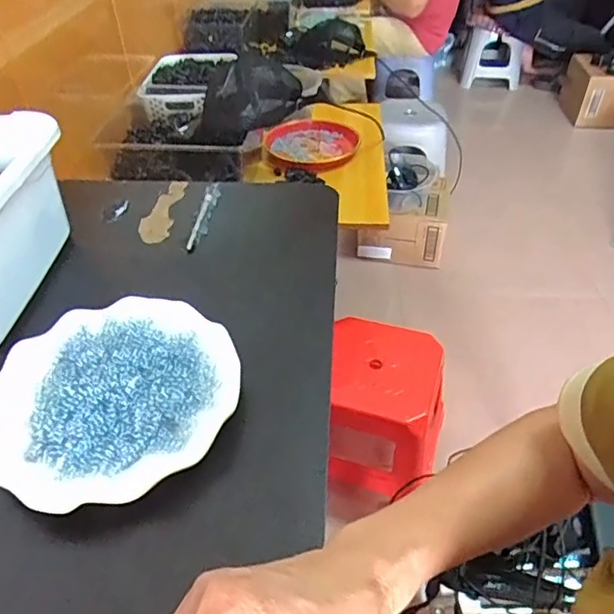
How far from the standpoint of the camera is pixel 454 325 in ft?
5.636

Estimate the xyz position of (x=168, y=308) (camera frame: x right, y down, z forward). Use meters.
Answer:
(-0.119, 0.002, 0.459)

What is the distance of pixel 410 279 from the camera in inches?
65.49

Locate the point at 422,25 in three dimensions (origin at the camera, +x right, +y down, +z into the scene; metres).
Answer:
(0.473, -1.154, 2.199)

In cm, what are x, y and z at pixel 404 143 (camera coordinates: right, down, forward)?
(30.7, -51.5, 169.0)

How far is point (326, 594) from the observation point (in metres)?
0.229

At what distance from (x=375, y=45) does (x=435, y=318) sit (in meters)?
1.013

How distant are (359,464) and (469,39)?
227.2cm

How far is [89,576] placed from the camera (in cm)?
34.8

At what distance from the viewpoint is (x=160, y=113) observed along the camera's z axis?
46.31 inches

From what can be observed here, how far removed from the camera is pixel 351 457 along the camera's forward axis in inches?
40.80

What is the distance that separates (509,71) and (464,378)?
146.2cm

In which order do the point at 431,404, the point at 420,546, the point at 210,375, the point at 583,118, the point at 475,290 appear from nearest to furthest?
1. the point at 420,546
2. the point at 210,375
3. the point at 431,404
4. the point at 475,290
5. the point at 583,118

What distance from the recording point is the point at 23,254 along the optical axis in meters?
0.473

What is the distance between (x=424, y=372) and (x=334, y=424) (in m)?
0.195

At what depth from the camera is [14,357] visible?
1.369 feet

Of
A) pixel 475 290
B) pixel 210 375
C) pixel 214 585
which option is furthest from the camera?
pixel 475 290

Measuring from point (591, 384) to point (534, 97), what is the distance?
2225 mm

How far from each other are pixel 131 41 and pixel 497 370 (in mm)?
1526

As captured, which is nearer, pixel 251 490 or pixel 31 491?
pixel 31 491

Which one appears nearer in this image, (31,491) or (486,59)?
(31,491)

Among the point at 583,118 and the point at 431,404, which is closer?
the point at 431,404

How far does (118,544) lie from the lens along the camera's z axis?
1.171 ft
